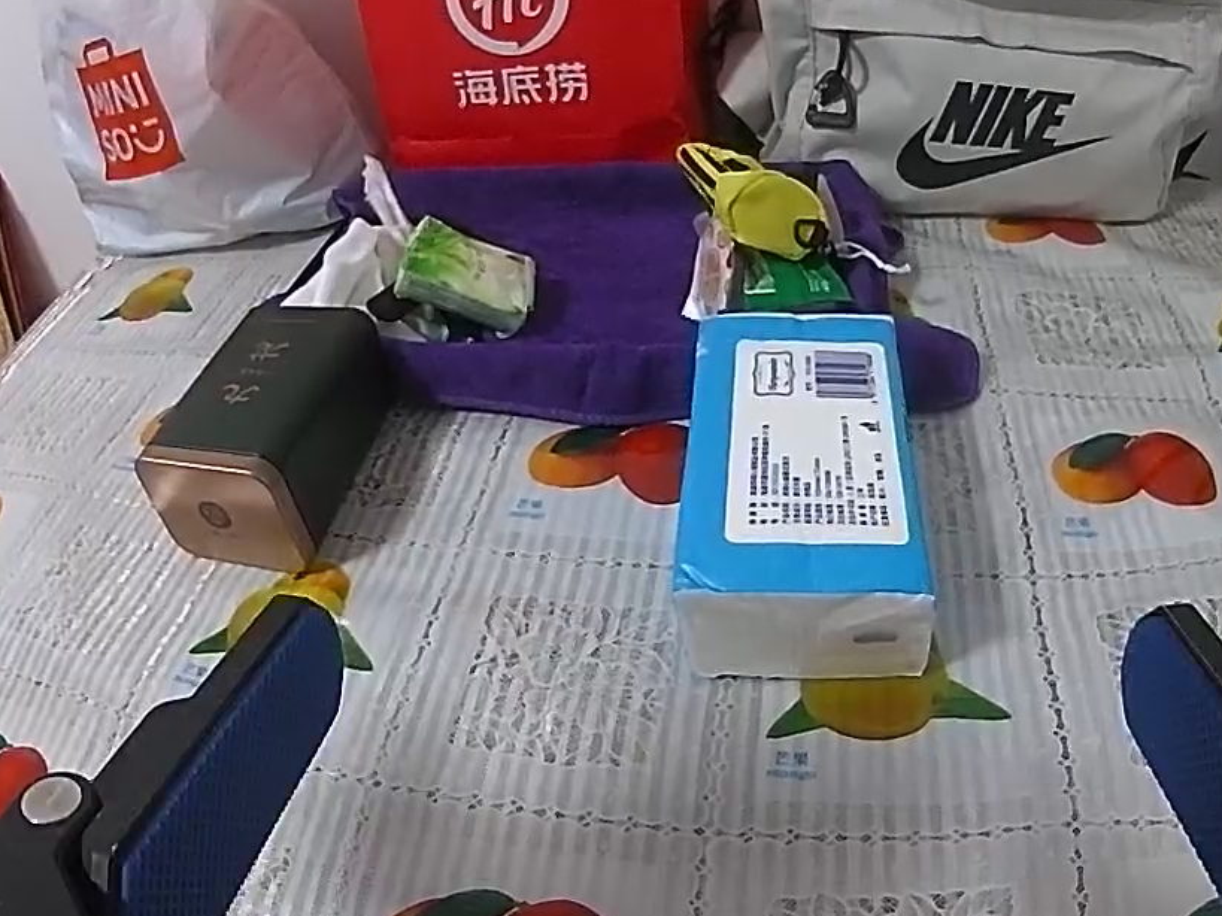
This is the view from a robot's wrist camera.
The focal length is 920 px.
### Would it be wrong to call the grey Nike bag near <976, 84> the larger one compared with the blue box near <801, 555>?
no

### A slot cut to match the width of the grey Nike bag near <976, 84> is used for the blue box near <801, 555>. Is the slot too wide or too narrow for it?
too wide

